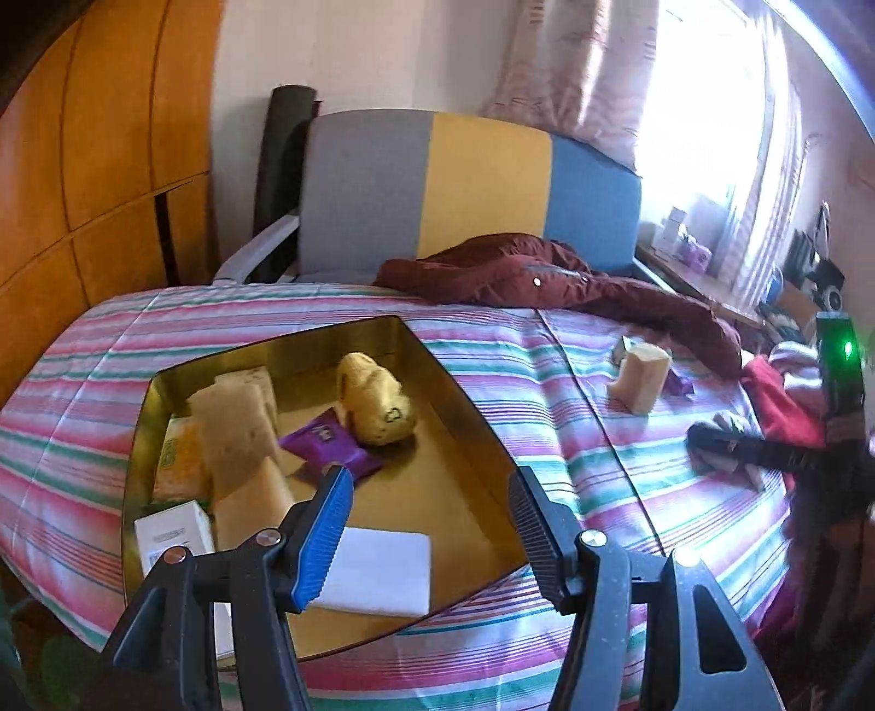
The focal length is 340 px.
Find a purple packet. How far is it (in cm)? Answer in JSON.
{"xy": [328, 446], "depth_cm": 24.4}
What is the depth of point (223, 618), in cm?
11.8
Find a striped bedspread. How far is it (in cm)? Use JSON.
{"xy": [575, 436], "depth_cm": 32.4}
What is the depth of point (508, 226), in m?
0.925
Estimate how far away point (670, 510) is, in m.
0.252
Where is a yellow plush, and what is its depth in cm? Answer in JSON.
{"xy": [377, 406], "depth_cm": 25.5}
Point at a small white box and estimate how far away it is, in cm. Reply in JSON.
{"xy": [170, 535], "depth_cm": 14.1}
